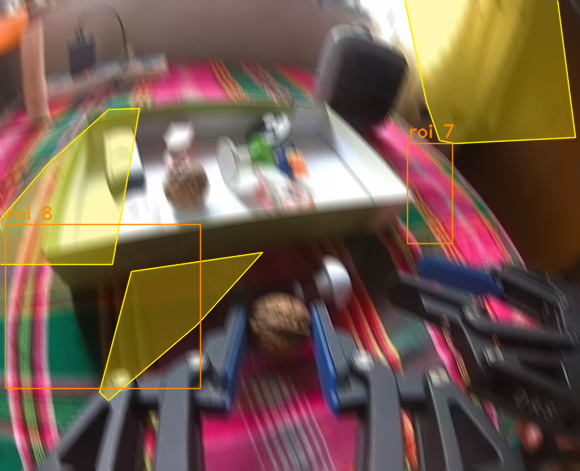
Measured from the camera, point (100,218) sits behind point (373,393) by 7.2 cm.
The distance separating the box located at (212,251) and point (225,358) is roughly 6.6 cm.
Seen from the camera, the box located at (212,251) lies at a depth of 13.1 cm.
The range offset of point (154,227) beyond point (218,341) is 4.2 cm.
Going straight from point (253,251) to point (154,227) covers 6.0 cm.
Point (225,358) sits 7.7 cm from the camera.
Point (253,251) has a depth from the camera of 14.8 cm.
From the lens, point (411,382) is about 6.7 cm away.
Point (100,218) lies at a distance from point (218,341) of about 11.9 cm.
